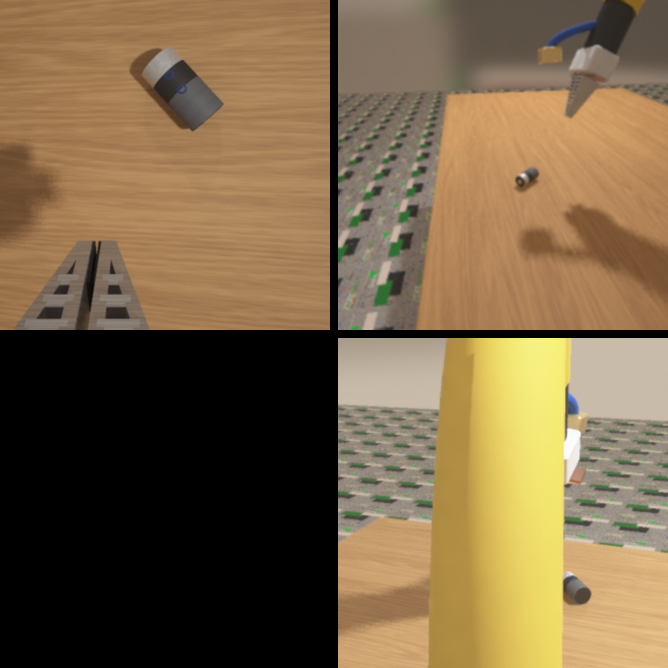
Quick one: depth of the point at column 320, row 196, in m?
about 0.227 m
depth of the point at column 164, row 93
Answer in m.
about 0.209 m
If I'm looking through this camera, how far away is the battery seen at column 181, row 88, in m?
about 0.202 m
is the point at column 62, row 195 closer than 0.5 m to the camera
yes
Let me check the distance from the battery seen at column 181, row 88 to the point at column 320, row 196. Answer in m.
about 0.115 m
